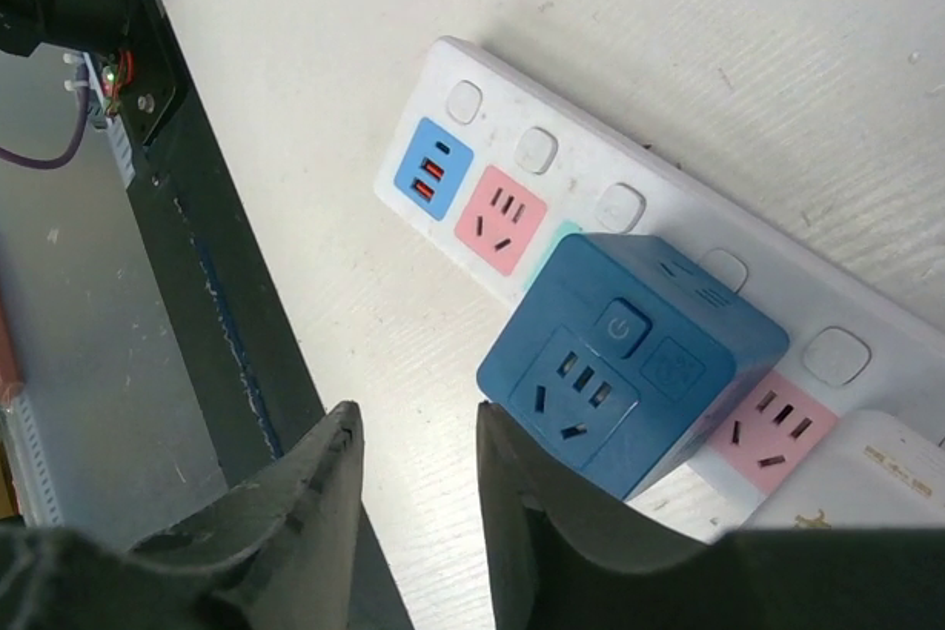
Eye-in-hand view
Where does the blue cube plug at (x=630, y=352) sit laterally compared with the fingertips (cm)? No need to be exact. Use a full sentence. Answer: The left-right offset of the blue cube plug at (x=630, y=352) with respect to the end effector is 5 centimetres right.
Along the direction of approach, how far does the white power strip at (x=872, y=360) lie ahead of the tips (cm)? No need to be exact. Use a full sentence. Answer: The axial distance from the jaws to the white power strip at (x=872, y=360) is 3 centimetres.
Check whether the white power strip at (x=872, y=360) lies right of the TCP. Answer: Yes
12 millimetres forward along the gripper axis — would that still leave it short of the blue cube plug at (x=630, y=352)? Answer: Yes
